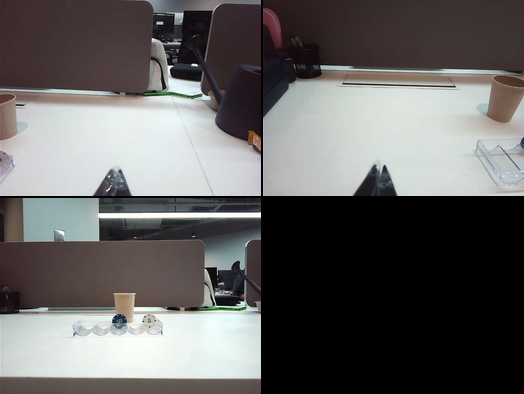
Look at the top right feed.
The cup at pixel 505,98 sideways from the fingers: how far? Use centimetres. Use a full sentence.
The side-to-side move that centers the gripper on the cup at pixel 505,98 is 23.6 centimetres right.
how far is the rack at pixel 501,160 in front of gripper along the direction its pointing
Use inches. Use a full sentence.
For the fingertips to be even with the rack at pixel 501,160, the arm must advance 6.4 inches.
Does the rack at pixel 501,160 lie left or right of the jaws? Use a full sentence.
The rack at pixel 501,160 is positioned to the gripper's right.
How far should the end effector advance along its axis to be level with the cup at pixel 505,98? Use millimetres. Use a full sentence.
The remaining forward travel before the fingers are even with the cup at pixel 505,98 is 281 millimetres.
